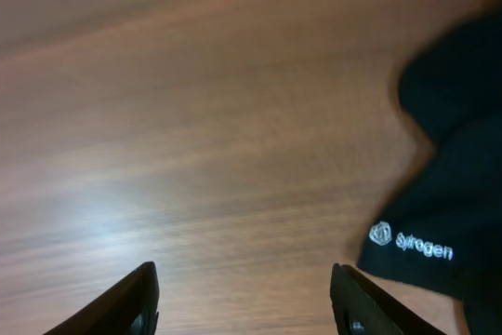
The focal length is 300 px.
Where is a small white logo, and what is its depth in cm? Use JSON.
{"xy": [380, 233], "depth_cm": 23.7}
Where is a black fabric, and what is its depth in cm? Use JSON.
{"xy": [473, 206], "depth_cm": 23.9}
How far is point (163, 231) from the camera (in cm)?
28.6
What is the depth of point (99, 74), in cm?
32.3
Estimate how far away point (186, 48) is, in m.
0.310
